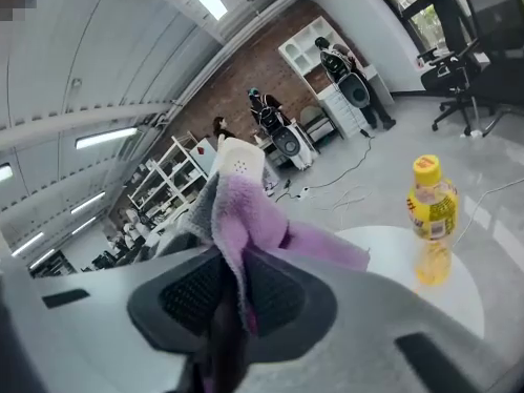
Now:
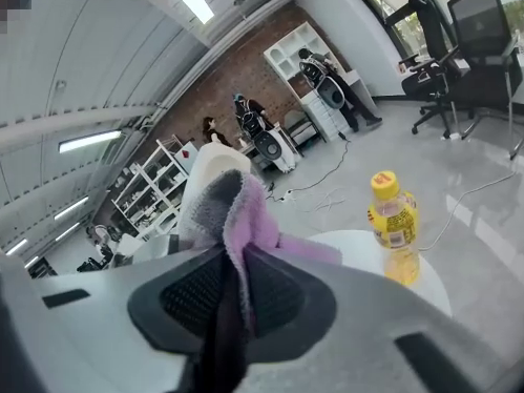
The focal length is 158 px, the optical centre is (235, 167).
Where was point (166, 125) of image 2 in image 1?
[181, 122]
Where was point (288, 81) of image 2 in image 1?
[304, 76]
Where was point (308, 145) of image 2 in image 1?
[324, 142]
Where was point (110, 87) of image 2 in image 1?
[126, 85]
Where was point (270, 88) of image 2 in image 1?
[285, 84]
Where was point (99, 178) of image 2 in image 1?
[115, 174]
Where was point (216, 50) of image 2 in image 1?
[230, 47]
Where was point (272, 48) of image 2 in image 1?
[287, 44]
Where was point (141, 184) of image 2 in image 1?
[156, 180]
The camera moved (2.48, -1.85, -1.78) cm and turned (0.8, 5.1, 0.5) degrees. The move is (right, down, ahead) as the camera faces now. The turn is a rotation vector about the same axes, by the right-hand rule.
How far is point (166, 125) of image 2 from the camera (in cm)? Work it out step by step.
Same point in image 1: (181, 122)
Lens distortion: small
Without the rotation = (181, 122) rotated by (-0.8, -5.1, -0.5) degrees = (165, 123)
Shift in y = 123 - 125 = -2 px, too small to triangulate
Depth by eye ≈ 378.9 cm
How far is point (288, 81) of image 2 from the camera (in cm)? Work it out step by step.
Same point in image 1: (304, 76)
Lens distortion: too large to triangulate
Depth by eye ≈ 269.5 cm
